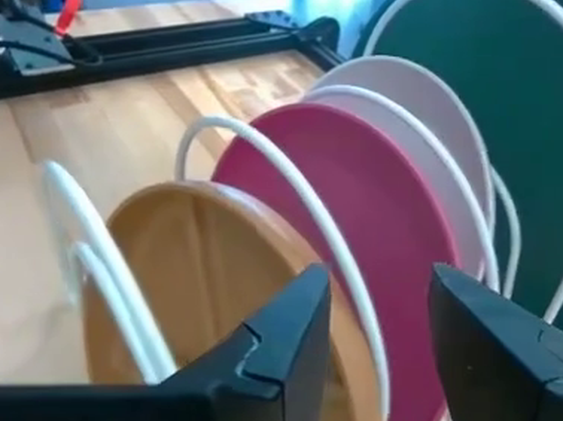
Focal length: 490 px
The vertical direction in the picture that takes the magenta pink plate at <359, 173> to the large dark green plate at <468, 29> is up.
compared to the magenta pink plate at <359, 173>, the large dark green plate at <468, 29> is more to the right in this shot.
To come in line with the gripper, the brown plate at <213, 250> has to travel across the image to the right.
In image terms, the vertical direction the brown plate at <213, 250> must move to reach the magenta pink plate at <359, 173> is up.
